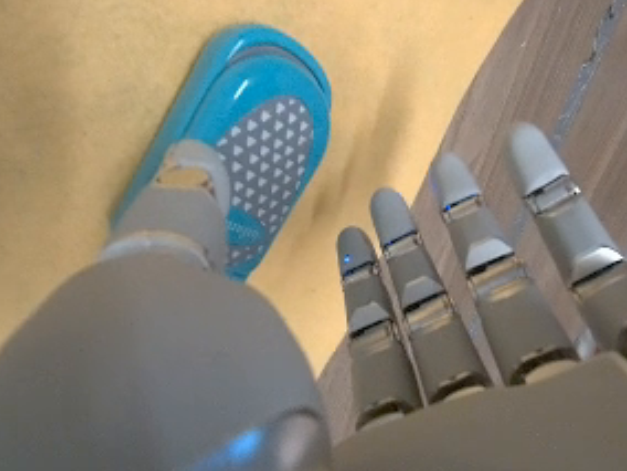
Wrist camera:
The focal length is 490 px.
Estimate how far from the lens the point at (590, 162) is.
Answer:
37.8 cm
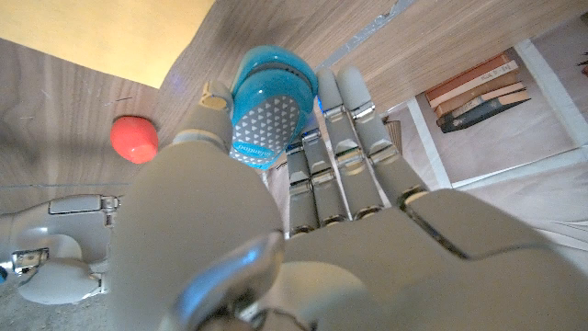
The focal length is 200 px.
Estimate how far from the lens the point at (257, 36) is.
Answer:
22.0 cm
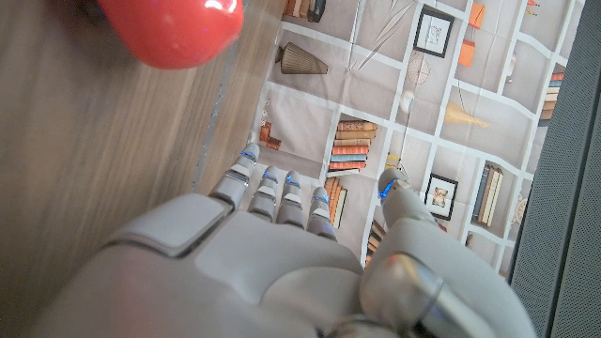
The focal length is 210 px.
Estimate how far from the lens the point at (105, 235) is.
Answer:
13.7 cm
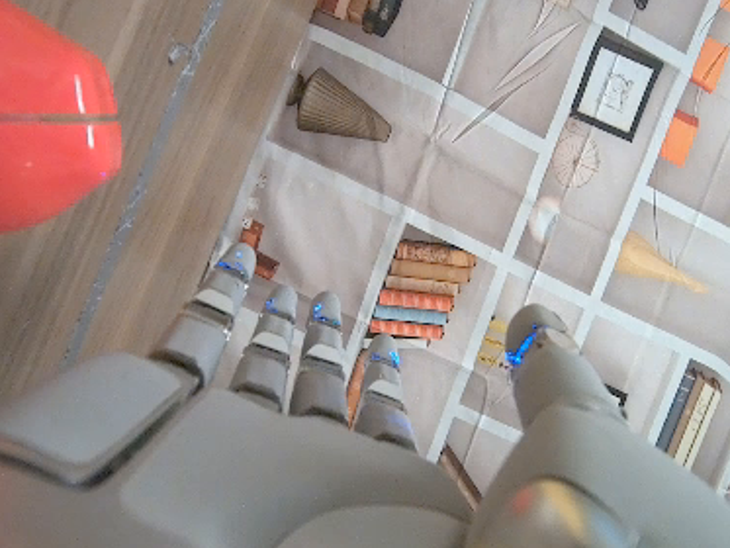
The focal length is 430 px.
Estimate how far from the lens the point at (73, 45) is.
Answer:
12.0 cm
